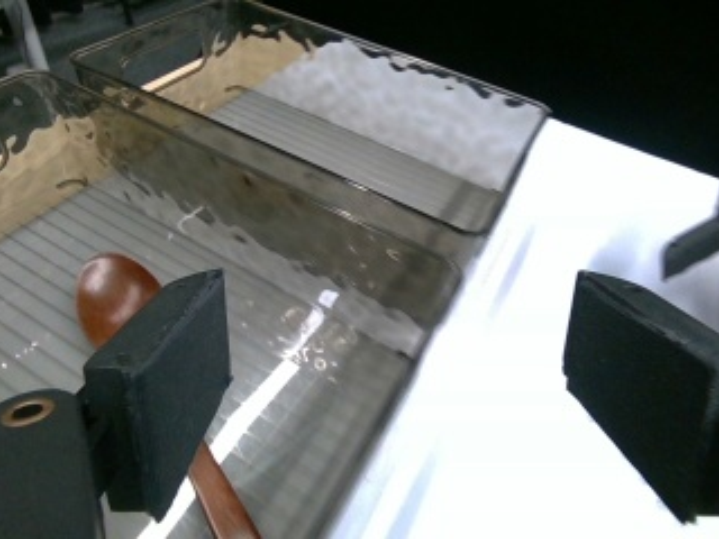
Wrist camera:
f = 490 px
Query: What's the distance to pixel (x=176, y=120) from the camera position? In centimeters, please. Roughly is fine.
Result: Looks like 26 cm.
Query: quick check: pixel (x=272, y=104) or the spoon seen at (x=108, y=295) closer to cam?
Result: The spoon seen at (x=108, y=295), it seems.
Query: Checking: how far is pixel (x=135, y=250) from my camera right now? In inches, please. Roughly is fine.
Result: Close to 11 in.
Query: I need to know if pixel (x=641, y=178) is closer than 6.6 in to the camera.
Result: no
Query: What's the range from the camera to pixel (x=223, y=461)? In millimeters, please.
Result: Roughly 213 mm.
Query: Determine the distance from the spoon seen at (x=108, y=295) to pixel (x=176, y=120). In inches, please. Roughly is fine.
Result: Roughly 4 in.
